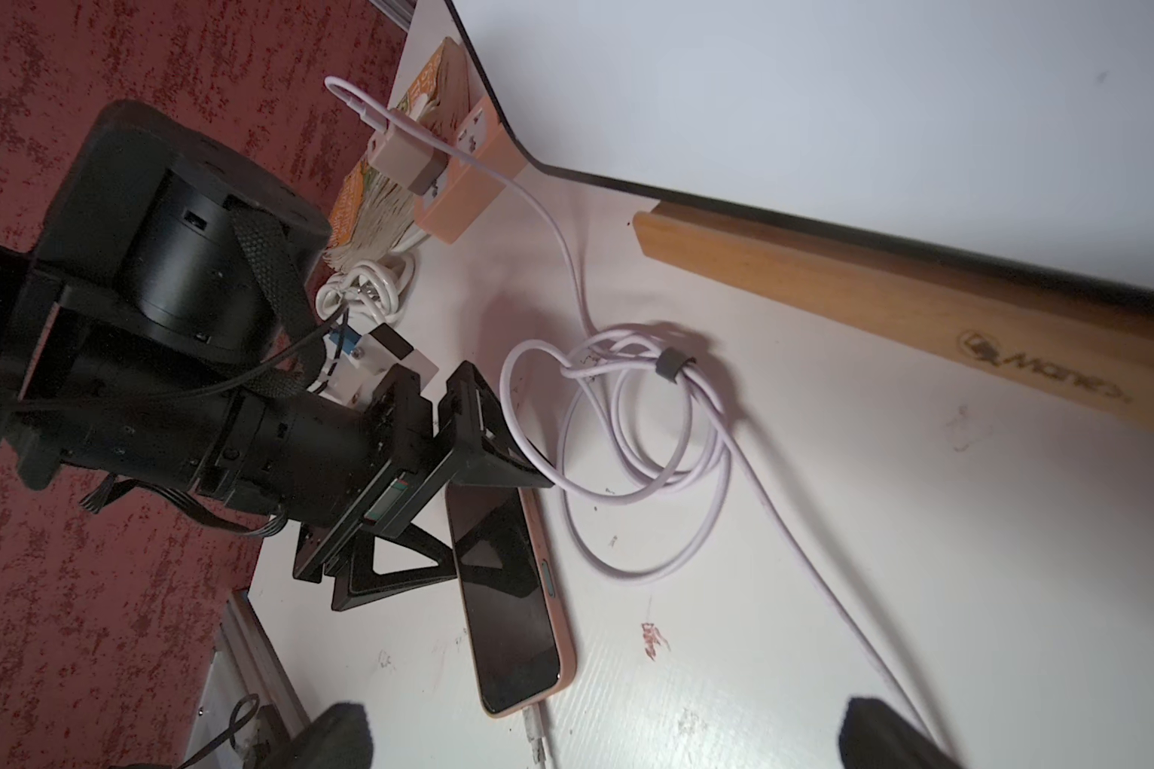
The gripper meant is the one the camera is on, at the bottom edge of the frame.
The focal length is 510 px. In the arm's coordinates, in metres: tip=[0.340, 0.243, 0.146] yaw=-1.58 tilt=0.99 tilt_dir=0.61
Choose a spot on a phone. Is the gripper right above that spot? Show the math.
Phone: pixel (524, 654)
Spot straight below the gripper: (833, 669)
Offset right in the picture ≈ -0.163 m
Offset up in the picture ≈ -0.005 m (measured in the arm's xy plane; from this camera angle, the point appears above the landing spot)
Picture right, in the arm's axes = (cos(yaw), sin(yaw)) = (cos(-1.58), sin(-1.58)) = (-0.009, -1.000)
Picture up, in the arm's axes = (-sin(yaw), cos(yaw)) = (1.000, -0.009)
Move = offset right × picture right + offset up × picture up = -0.163 × (-0.009, -1.000) + (-0.005) × (1.000, -0.009) = (-0.004, 0.163) m
Target = tip + move = (0.340, 0.243) + (-0.004, 0.163) = (0.336, 0.406) m
Length of the move = √((-0.004)² + 0.163²) = 0.163 m
Lined up (within 0.02 m)? 0.163 ≥ 0.02, so no
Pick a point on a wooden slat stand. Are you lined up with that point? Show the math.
Wooden slat stand: pixel (1142, 384)
Spot straight below the gripper: (833, 669)
Offset right in the picture ≈ 0.090 m
Offset up in the picture ≈ 0.066 m
Picture right, in the arm's axes = (cos(yaw), sin(yaw)) = (cos(-1.58), sin(-1.58)) = (-0.009, -1.000)
Picture up, in the arm's axes = (-sin(yaw), cos(yaw)) = (1.000, -0.009)
Move = offset right × picture right + offset up × picture up = 0.090 × (-0.009, -1.000) + 0.066 × (1.000, -0.009) = (0.065, -0.091) m
Target = tip + move = (0.340, 0.243) + (0.065, -0.091) = (0.405, 0.152) m
Length of the move = √(0.065² + (-0.091)²) = 0.112 m
Lined up (within 0.02 m)? 0.112 ≥ 0.02, so no
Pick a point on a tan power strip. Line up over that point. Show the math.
Tan power strip: pixel (464, 190)
Spot straight below the gripper: (833, 669)
Offset right in the picture ≈ -0.229 m
Offset up in the picture ≈ 0.310 m
Picture right, in the arm's axes = (cos(yaw), sin(yaw)) = (cos(-1.58), sin(-1.58)) = (-0.009, -1.000)
Picture up, in the arm's axes = (-sin(yaw), cos(yaw)) = (1.000, -0.009)
Move = offset right × picture right + offset up × picture up = -0.229 × (-0.009, -1.000) + 0.310 × (1.000, -0.009) = (0.312, 0.226) m
Target = tip + move = (0.340, 0.243) + (0.312, 0.226) = (0.652, 0.469) m
Length of the move = √(0.312² + 0.226²) = 0.385 m
Lined up before moving (within 0.02 m)? 0.385 ≥ 0.02, so no
